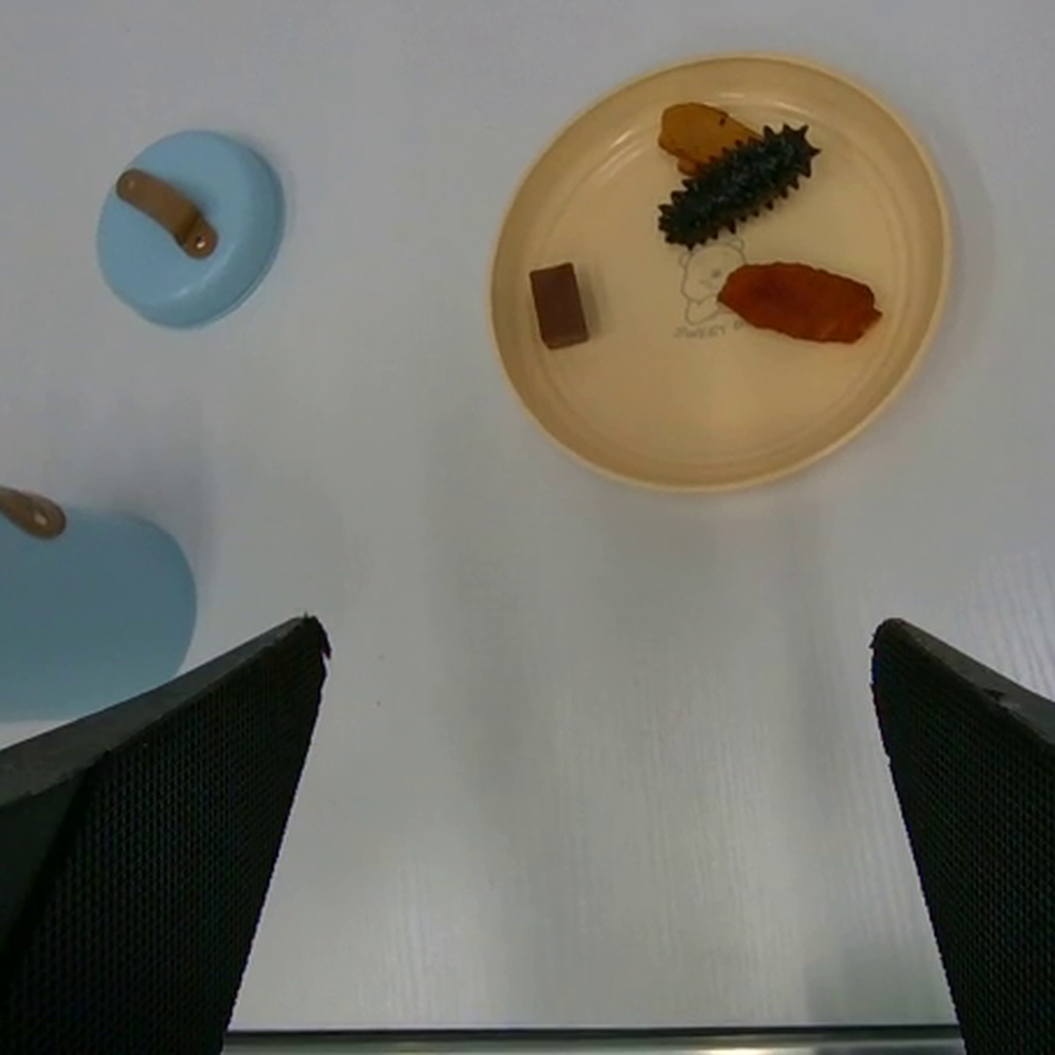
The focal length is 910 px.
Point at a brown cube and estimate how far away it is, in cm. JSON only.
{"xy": [558, 305], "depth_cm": 41.5}
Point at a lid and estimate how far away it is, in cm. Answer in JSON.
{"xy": [191, 226], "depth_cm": 46.9}
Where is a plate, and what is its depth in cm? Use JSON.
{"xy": [684, 417], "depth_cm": 40.2}
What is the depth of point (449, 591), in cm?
42.2
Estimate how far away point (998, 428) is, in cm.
36.6
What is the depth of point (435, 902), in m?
0.397
